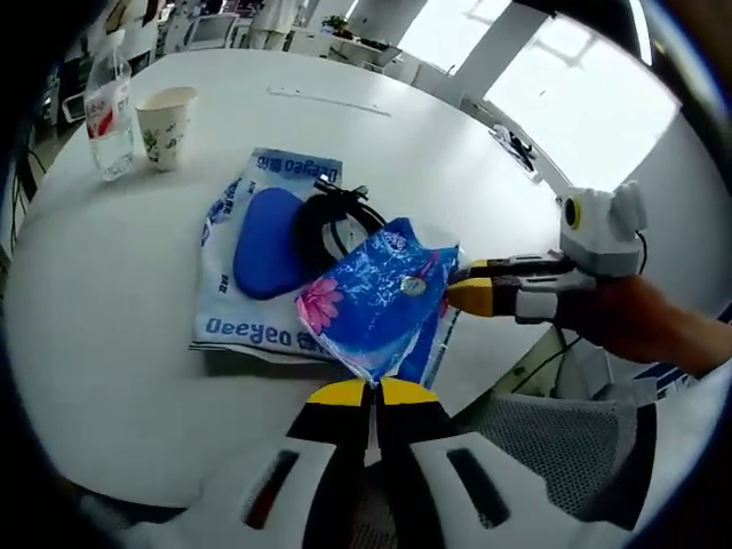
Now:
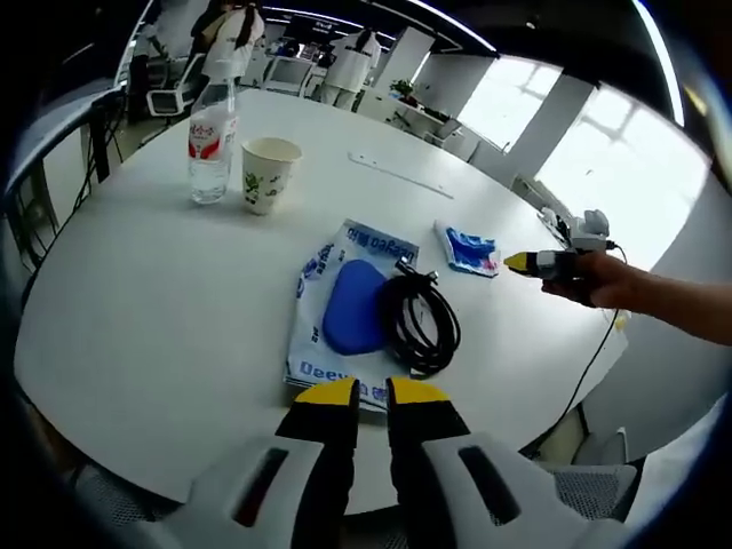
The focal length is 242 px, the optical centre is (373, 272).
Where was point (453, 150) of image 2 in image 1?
[393, 75]
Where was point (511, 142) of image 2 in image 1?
[457, 65]
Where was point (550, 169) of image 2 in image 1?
[500, 89]
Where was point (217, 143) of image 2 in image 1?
[111, 114]
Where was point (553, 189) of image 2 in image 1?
[504, 108]
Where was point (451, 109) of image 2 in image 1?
[390, 38]
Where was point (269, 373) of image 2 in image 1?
[181, 341]
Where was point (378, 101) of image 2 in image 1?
[310, 39]
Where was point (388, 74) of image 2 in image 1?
[320, 13]
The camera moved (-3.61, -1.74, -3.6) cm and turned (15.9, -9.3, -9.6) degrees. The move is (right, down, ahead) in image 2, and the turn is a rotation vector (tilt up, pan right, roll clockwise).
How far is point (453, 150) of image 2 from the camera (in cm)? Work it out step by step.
In image 1: (393, 75)
Lens distortion: too large to triangulate
Estimated depth ≈ 316.9 cm
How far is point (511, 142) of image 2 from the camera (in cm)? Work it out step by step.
In image 1: (457, 65)
Lens distortion: too large to triangulate
Estimated depth ≈ 261.6 cm
